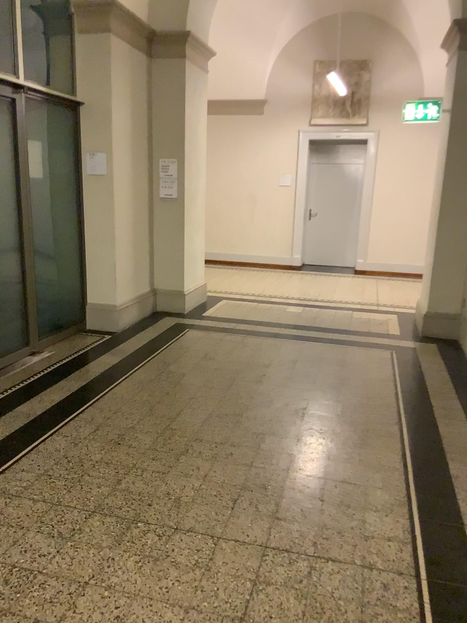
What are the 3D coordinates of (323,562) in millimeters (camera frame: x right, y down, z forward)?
(367, 1039, 2088)

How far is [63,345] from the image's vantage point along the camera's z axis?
4.66 metres

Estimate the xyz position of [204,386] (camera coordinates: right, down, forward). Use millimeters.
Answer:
(-210, 613, 3854)

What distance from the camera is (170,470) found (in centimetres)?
273

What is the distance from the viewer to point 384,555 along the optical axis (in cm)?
214

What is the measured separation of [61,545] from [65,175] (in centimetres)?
357

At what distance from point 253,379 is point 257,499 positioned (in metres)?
1.56

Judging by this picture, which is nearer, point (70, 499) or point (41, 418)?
point (70, 499)

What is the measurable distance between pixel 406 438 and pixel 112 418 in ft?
6.01

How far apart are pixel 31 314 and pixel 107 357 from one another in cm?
77

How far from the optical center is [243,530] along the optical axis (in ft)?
7.44

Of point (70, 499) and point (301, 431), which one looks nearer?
point (70, 499)

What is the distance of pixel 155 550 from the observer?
2127 millimetres

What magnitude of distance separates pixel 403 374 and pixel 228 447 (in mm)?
1874

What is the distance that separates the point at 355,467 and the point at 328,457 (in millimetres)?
162

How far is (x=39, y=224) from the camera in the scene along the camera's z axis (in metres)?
4.47

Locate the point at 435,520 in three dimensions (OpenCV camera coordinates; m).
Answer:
(0.94, 1.00, 2.39)

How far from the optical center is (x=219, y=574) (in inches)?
79.3

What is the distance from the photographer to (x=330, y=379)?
406 cm

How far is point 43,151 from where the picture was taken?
175 inches
